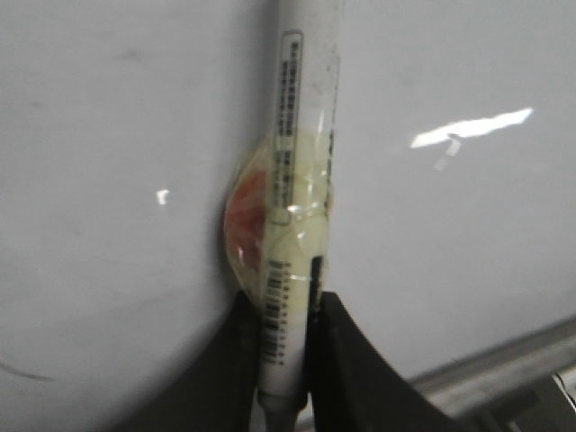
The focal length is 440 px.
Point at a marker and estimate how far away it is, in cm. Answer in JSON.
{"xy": [294, 242], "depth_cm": 10.2}
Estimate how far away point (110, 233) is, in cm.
12.1
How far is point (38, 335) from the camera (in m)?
0.118
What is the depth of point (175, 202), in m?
0.126
